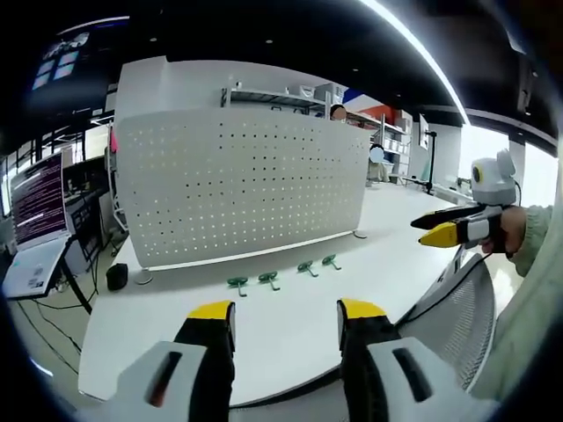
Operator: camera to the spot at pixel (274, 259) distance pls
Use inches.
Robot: 18.8
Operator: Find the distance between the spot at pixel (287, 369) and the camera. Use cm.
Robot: 19.9
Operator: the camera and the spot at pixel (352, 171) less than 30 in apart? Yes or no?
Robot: Yes.
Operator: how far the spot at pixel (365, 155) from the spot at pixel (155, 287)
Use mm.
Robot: 708
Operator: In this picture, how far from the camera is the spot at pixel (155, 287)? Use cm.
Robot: 32.3
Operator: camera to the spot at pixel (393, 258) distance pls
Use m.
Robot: 0.481
